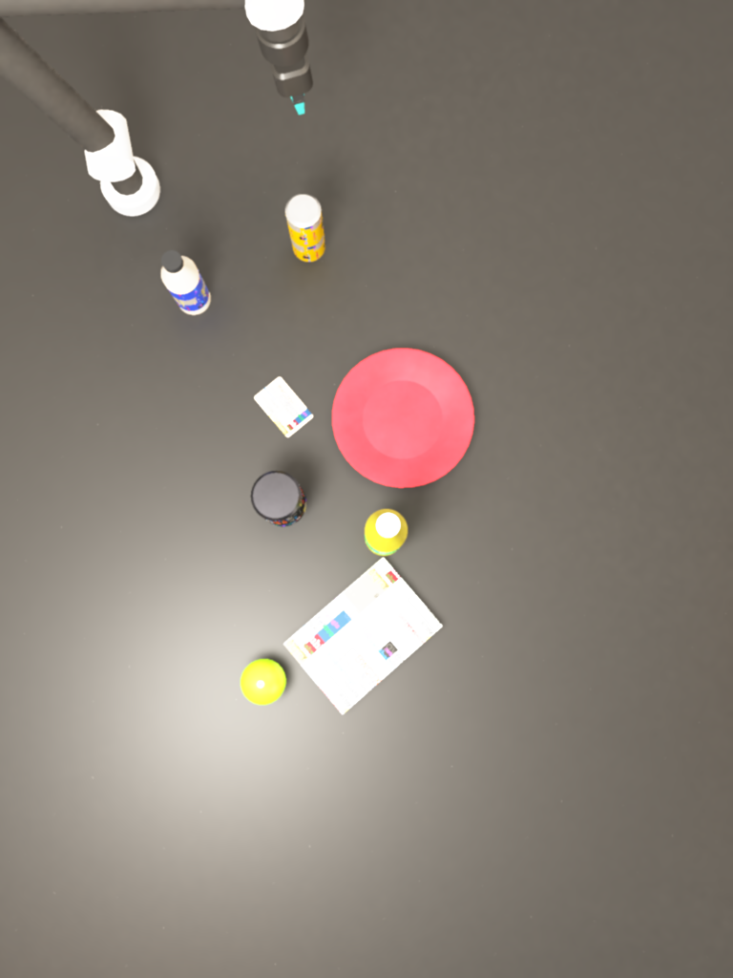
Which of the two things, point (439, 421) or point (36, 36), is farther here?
point (36, 36)

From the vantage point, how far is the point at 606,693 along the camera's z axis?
1.22 meters

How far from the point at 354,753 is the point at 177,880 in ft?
1.06

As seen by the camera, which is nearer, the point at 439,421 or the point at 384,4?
the point at 439,421

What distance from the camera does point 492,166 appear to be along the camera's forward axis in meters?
1.33

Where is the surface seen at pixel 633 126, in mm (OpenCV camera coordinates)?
(450, -611, 1339)

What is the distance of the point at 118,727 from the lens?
47.80 inches

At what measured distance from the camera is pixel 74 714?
1216 mm

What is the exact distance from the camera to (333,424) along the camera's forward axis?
1253 mm

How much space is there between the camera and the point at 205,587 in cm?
124.1

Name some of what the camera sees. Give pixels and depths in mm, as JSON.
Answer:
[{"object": "card", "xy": [283, 407], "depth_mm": 1276}, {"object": "can", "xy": [279, 499], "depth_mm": 1148}]

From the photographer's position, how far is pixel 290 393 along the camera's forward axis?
1279 millimetres

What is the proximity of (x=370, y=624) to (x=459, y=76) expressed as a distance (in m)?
0.93

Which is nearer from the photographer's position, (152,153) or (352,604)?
(352,604)

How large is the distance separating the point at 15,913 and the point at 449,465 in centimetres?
93.6

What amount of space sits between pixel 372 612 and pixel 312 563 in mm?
121

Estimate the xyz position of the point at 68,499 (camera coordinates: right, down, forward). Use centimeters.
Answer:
(-47.3, 1.6, 125.8)

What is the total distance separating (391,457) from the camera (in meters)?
1.26
